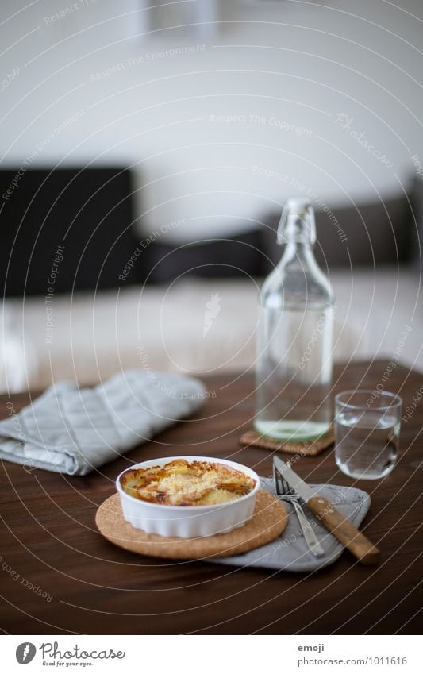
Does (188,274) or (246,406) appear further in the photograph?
(188,274)

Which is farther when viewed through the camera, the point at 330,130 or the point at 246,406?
the point at 330,130

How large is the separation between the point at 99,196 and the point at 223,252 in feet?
1.53

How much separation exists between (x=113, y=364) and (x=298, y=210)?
0.86 metres

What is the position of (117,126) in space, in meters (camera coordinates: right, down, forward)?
(-0.33, -0.73, 2.31)

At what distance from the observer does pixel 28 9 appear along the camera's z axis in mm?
2150

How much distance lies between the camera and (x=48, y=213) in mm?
2182

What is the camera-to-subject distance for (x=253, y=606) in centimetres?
44

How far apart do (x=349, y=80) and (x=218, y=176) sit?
621 mm

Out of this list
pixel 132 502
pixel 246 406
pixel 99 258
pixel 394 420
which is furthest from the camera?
pixel 99 258

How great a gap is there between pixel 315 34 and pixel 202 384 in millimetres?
1850

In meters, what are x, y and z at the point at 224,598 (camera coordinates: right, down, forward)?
(0.01, 0.17, 0.44)

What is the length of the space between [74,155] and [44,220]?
0.31m

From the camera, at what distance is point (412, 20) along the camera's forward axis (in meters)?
2.34

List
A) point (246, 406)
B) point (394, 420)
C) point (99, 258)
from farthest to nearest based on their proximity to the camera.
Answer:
point (99, 258) → point (246, 406) → point (394, 420)

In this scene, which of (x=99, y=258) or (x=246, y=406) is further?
(x=99, y=258)

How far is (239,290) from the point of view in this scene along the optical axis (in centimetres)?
199

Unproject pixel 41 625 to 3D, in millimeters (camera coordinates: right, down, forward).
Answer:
(-108, 183, 425)

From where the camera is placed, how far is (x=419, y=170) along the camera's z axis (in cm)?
252

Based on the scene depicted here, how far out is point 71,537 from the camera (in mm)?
530

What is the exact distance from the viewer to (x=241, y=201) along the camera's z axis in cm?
248

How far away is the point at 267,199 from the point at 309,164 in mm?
216

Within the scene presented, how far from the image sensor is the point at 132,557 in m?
0.49
